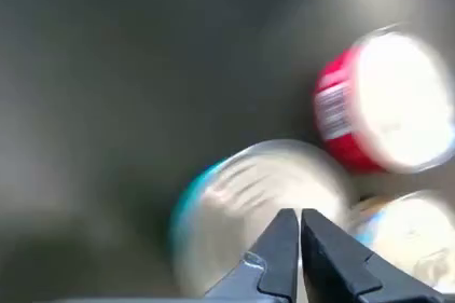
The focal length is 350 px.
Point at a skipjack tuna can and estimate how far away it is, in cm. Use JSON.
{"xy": [393, 113], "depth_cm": 21.2}
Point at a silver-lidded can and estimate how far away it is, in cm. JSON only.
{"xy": [409, 228], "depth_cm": 21.4}
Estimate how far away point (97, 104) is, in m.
0.175
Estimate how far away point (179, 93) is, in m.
0.192
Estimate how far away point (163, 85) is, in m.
0.189
